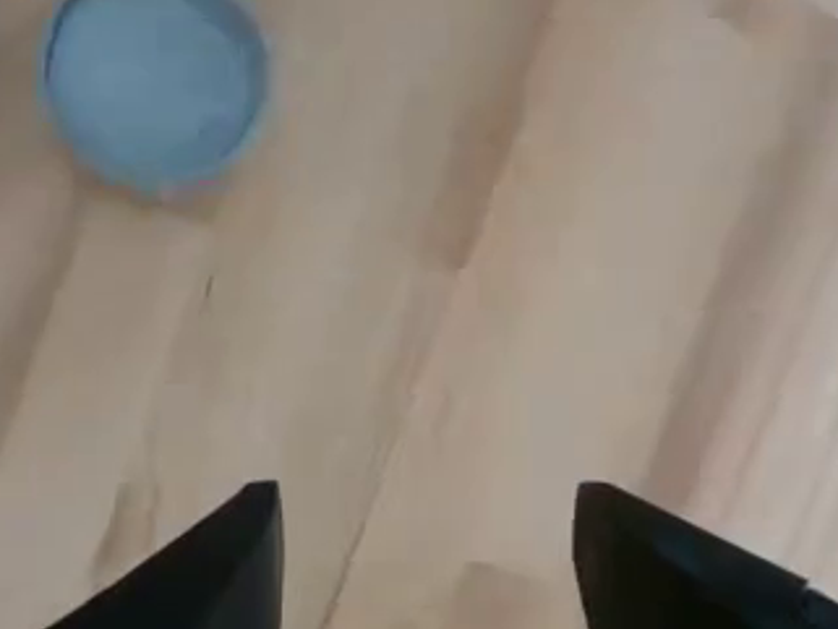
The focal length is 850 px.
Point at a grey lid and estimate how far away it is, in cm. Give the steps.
Position in the image: (152, 58)
Edge pixels: (43, 73), (264, 73)
Apparent size = 264 - 43 = 221 px
Real size: about 7.3 cm
Depth = focal length * real size / apparent size = 850 * 7.3 / 221 = 28.1 cm
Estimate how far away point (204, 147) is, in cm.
29.3
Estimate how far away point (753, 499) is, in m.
0.381
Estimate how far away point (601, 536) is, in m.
0.095
